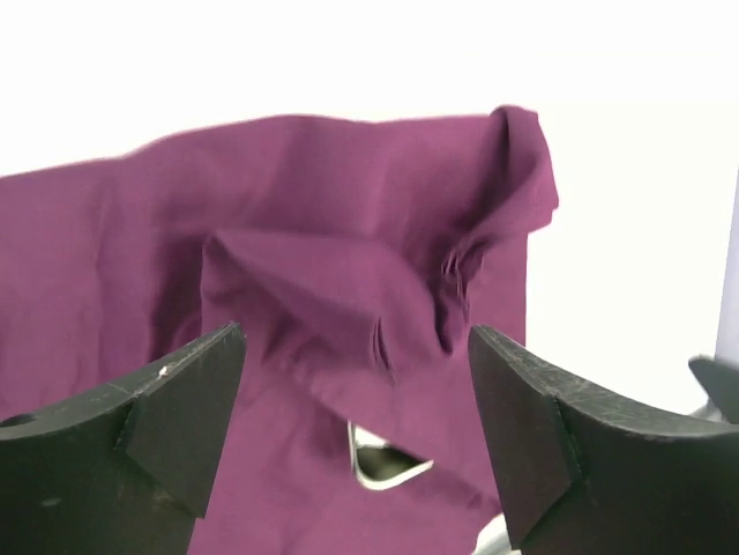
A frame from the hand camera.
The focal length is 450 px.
the point at x=102, y=330 distance to camera (millimetres): 244
measured depth of the point at x=403, y=256 (millimetres): 290
closer one (the point at x=132, y=423, the point at x=147, y=72): point at x=132, y=423
camera-to-point at x=203, y=140 distance (millimetres): 249
3D dist the point at x=102, y=330 to the point at x=635, y=378 (millimetres): 555
farther-by the point at x=635, y=378 vs the point at x=10, y=361 (millimetres): 309
